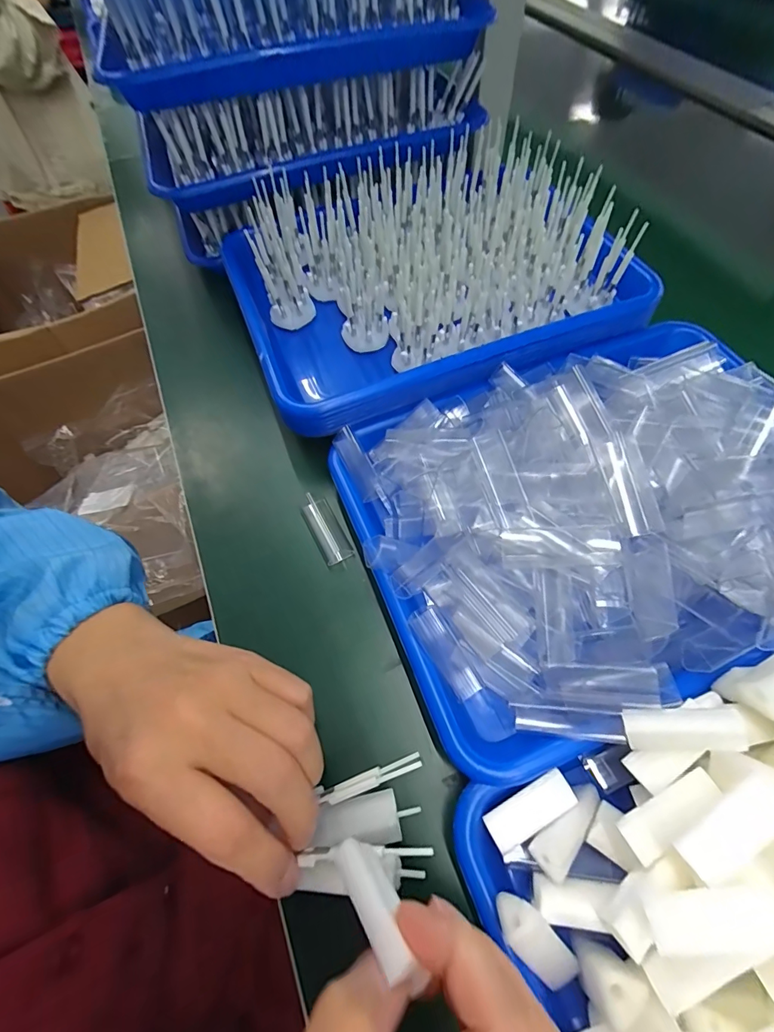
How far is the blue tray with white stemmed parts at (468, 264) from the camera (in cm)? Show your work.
Opposite edges: (252, 344), (638, 211)
Physical span ≈ 35.8 cm
Span in the image = √((638 - 252)² + (344 - 211)²) = 408 px
Focal length ≈ 430 px
Depth = focal length · physical span / span in the image = 430 · 35.8 / 408 = 37.7 cm
